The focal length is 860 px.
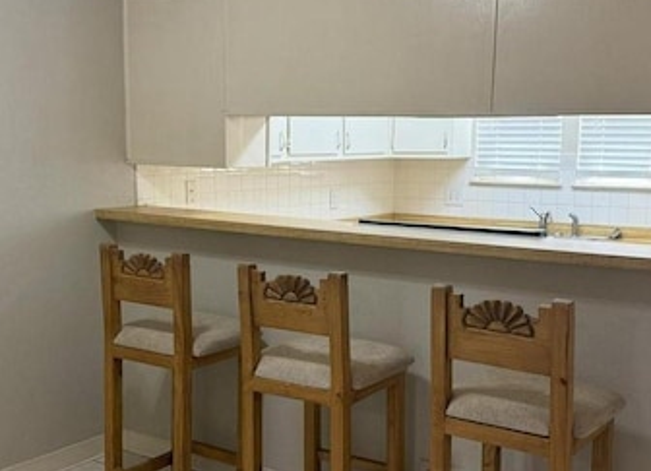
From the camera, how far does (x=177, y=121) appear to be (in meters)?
3.79

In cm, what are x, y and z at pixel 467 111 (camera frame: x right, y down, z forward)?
(51, -44, 304)

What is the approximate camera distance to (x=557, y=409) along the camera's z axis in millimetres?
2239

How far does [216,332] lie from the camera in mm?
3264

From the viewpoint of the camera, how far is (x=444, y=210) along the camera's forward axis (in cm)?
569

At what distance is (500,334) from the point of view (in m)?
2.31

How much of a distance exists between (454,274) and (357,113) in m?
0.76

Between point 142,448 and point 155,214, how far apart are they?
1114 mm

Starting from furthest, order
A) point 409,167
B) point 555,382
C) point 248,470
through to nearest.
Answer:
point 409,167 → point 248,470 → point 555,382

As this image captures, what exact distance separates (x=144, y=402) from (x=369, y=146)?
1.82 m

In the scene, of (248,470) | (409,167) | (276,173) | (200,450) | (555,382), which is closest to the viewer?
(555,382)

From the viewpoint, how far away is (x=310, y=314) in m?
2.74

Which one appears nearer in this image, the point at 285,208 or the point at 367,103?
the point at 367,103

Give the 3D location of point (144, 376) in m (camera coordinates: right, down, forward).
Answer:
(-0.83, 0.65, 3.94)

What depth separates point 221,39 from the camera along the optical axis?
143 inches

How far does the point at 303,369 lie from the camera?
279 cm

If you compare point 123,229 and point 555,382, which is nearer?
point 555,382

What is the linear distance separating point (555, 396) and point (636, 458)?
2.28ft

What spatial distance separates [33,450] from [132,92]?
5.33 ft

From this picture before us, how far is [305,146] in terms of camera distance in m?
4.24

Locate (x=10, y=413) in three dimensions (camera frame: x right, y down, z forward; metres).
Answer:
(-1.30, 0.73, 3.57)

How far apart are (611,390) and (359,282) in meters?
0.99

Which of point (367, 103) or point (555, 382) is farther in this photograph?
point (367, 103)
